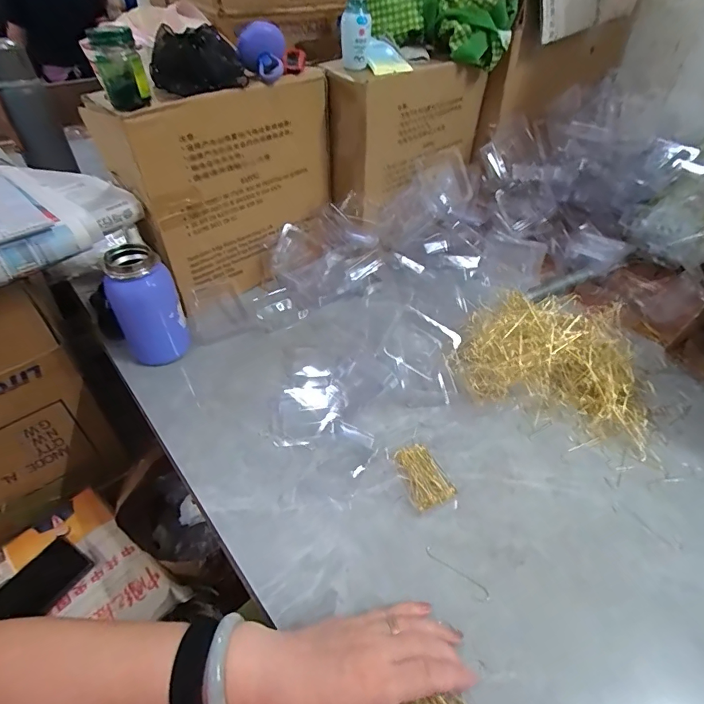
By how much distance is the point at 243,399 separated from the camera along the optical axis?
1.762 feet

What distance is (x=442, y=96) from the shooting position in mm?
665

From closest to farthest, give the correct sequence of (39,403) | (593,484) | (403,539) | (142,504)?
(403,539), (593,484), (39,403), (142,504)

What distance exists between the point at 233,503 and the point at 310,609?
12.6 centimetres

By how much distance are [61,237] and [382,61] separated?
1.567 ft

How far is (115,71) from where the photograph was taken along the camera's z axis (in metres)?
0.455

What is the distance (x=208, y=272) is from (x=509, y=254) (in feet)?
1.518

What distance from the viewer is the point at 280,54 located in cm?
56.8

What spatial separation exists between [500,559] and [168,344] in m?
0.446

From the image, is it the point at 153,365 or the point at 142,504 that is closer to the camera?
the point at 153,365

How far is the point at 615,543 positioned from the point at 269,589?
32.4 centimetres

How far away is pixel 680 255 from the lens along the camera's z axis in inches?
27.09

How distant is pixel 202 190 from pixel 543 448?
20.45 inches

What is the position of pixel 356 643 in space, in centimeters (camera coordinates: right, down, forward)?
(0.3, 20.7, 30.5)

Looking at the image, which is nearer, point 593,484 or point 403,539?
point 403,539

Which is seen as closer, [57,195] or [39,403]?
[57,195]

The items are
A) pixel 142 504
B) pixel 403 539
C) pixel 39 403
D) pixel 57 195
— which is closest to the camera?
pixel 403 539

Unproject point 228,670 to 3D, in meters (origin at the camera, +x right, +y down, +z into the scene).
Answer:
(-0.083, 0.215, 0.291)

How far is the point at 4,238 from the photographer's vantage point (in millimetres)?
438

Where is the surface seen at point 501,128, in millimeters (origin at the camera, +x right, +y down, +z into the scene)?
(263, -394, 760)

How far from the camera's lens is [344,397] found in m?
0.525

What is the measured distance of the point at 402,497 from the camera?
1.434 ft

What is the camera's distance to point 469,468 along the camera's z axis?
464 millimetres
